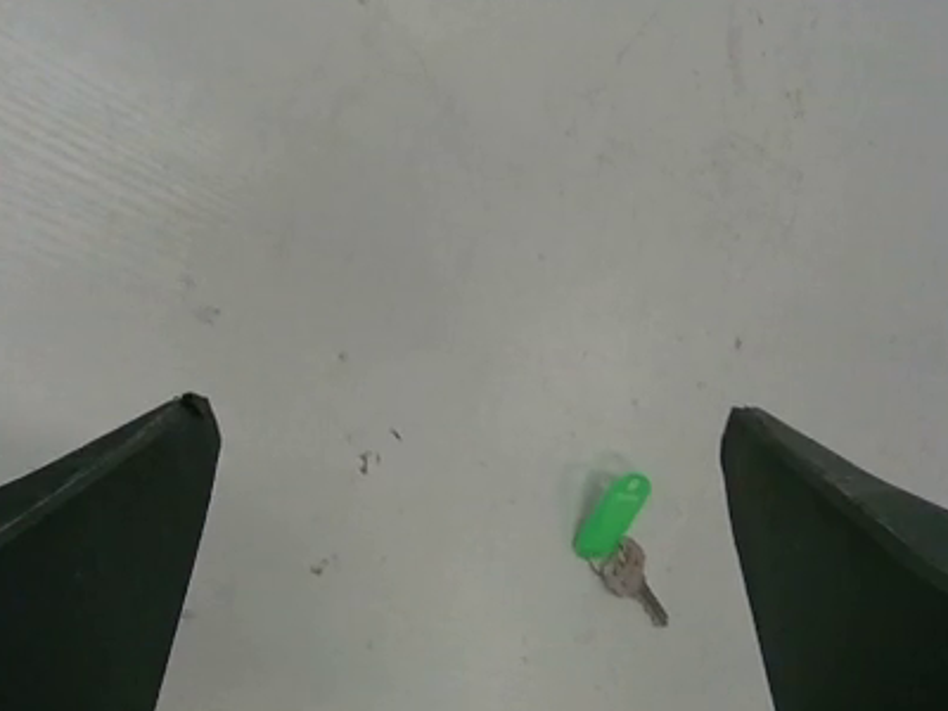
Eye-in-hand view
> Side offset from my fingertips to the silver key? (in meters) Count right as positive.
0.062
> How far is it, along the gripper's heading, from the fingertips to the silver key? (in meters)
0.098
